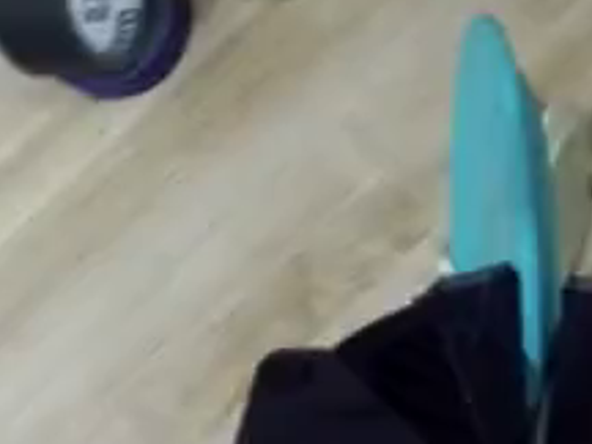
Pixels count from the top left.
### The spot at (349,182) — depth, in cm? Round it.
61 cm.

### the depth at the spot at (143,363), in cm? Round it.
64 cm.

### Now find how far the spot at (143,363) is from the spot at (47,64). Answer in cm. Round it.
18 cm.

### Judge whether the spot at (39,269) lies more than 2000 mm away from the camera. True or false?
False.

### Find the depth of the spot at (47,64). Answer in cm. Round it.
62 cm.

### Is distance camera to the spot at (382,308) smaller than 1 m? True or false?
True.

